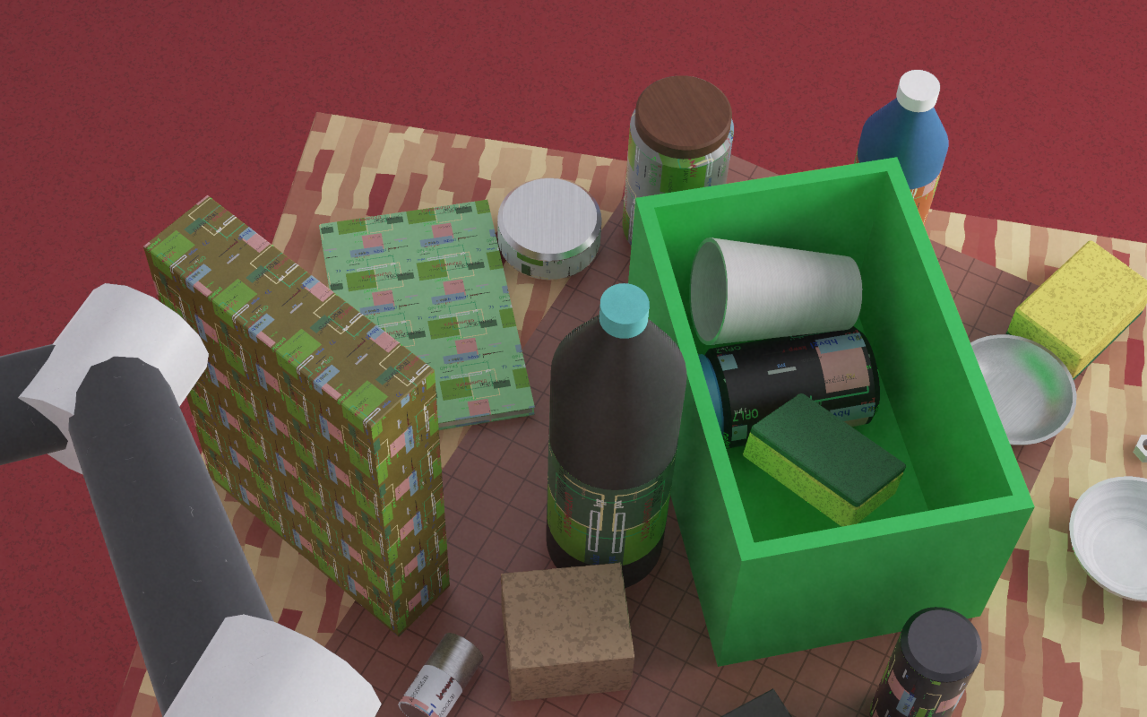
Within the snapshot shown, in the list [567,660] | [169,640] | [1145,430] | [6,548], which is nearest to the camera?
[169,640]

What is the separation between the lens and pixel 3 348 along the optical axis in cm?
258.3

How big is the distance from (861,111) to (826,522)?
157.0 cm

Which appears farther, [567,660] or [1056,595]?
[1056,595]

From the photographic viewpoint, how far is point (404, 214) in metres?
1.530

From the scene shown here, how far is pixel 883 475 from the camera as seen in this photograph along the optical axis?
1.309m

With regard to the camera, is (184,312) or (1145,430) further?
(1145,430)

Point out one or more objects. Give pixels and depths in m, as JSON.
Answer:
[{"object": "jar", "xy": [676, 141], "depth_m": 1.399}, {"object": "box", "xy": [566, 632], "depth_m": 1.279}]

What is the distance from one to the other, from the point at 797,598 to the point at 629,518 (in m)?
0.126

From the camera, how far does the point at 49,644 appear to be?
234.4 cm

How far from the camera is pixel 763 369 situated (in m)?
1.375

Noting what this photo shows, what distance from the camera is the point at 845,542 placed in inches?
47.18

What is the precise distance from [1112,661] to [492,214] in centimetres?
60.8

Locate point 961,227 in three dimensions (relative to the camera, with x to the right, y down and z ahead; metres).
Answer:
(0.326, -0.110, 1.552)

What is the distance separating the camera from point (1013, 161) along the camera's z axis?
281.1 centimetres

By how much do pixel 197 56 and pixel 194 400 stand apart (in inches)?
66.78

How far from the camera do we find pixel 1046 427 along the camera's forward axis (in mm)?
1435

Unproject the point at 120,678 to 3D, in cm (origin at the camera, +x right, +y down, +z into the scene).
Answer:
(-57.0, 40.3, 232.1)
